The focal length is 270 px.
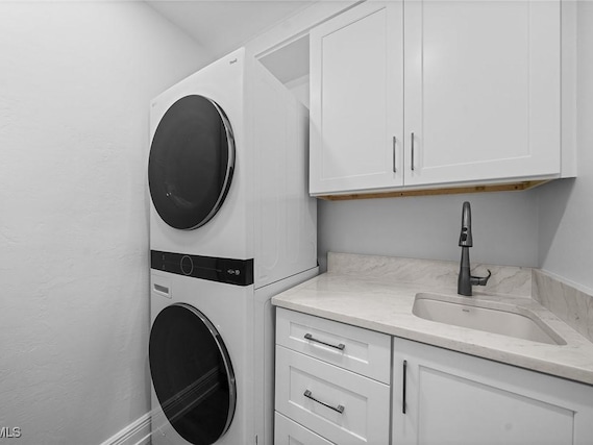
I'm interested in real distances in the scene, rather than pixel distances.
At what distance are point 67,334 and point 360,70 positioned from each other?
1.91 metres

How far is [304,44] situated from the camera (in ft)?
5.72

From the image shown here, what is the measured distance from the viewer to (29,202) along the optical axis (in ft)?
3.56

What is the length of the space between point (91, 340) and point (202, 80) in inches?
54.7

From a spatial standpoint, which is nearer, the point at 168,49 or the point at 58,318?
the point at 58,318

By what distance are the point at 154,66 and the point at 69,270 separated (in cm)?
127

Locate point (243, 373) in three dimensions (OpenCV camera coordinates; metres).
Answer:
(-0.22, 0.63, 1.09)

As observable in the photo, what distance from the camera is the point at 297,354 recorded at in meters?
1.16

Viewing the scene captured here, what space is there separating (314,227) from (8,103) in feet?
5.10

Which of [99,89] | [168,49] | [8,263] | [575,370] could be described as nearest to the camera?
[575,370]

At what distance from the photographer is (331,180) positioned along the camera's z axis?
1.46m

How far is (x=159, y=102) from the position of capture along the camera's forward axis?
1.41 meters

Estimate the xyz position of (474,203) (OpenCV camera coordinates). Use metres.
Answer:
(0.95, -0.10, 1.48)

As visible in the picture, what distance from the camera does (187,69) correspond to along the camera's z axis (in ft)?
5.99

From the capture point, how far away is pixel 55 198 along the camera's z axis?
116 cm

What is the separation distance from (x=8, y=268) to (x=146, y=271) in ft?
1.93

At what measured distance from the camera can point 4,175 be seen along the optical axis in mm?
1020

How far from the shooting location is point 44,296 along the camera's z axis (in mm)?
1132

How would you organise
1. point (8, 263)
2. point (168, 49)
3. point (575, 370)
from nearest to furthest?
point (575, 370)
point (8, 263)
point (168, 49)

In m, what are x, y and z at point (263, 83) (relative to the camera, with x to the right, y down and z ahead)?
(-0.15, -0.63, 1.20)

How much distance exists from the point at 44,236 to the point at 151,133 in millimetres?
705

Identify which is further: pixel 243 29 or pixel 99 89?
pixel 243 29

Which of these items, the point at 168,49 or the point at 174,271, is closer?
the point at 174,271
